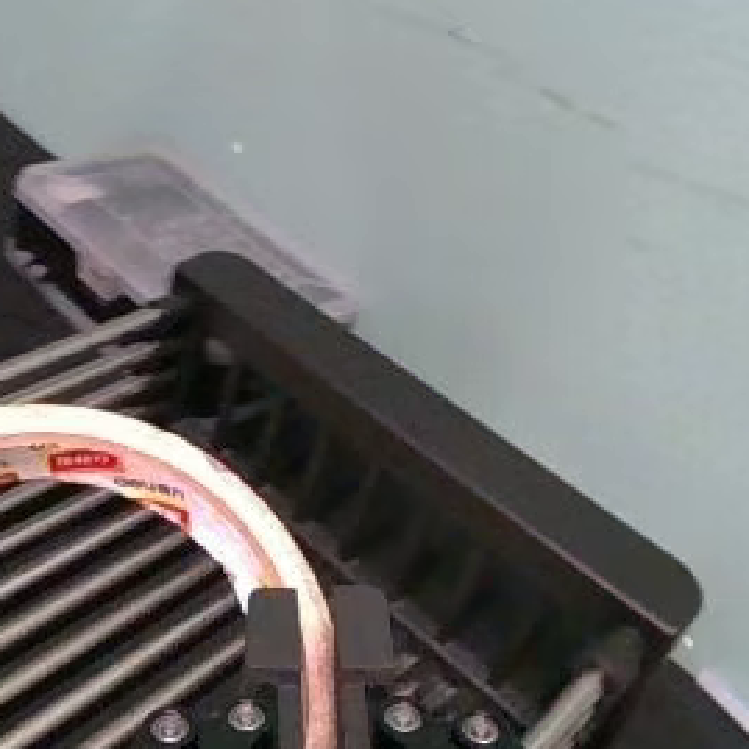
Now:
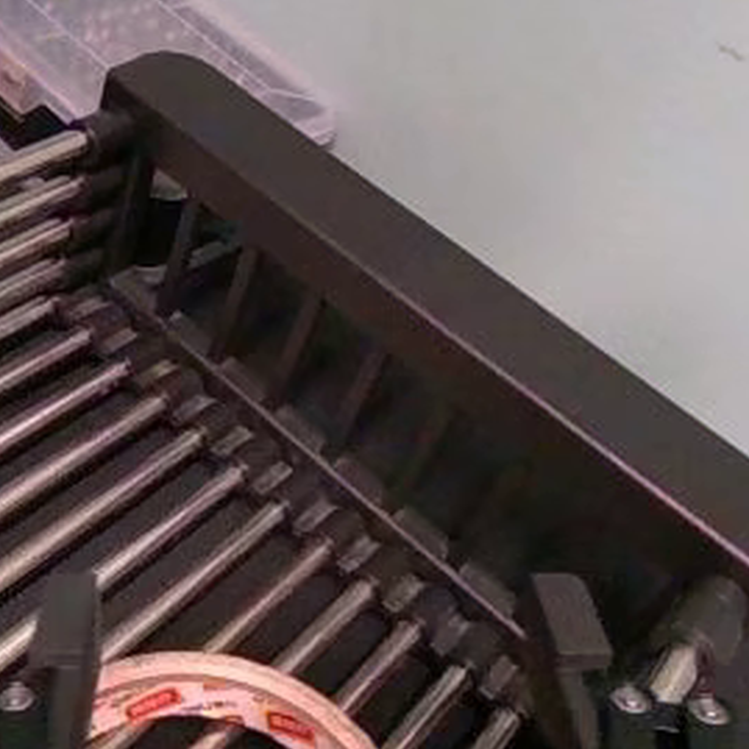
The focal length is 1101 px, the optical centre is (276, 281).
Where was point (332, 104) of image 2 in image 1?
[351, 290]
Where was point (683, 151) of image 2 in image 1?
[612, 319]
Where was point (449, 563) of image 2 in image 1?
[437, 640]
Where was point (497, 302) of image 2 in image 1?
[461, 430]
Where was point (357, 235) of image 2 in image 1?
[357, 382]
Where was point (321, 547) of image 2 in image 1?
hidden
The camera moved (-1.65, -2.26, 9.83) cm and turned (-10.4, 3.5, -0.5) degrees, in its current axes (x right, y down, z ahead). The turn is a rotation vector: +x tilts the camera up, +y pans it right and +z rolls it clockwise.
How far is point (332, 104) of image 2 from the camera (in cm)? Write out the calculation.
Same point in image 1: (351, 290)
Lens distortion: small
Without the rotation = (351, 290) rotated by (10.4, -3.5, 0.5) degrees = (285, 89)
Parallax in x = 285 - 332 = -47 px
Pixels from centre = 285 - 276 = 9 px
Depth = (focal length * move right - pixels from centre * move ahead) / parallax = (1101 * (-1.65) - 9 * 9.83) / (-47) = (-1816.65 - 88.47) / (-47) = -1905.12 / (-47) = 40.5 cm
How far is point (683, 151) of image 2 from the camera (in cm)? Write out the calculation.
Same point in image 1: (612, 319)
Lens distortion: small
Without the rotation = (612, 319) rotated by (10.4, -3.5, 0.5) degrees = (543, 122)
Parallax in x = 543 - 683 = -140 px
Pixels from centre = 543 - 276 = 267 px
Depth = (focal length * move right - pixels from centre * move ahead) / parallax = (1101 * (-1.65) - 267 * 9.83) / (-140) = (-1816.65 - 2624.61) / (-140) = -4441.26 / (-140) = 31.7 cm
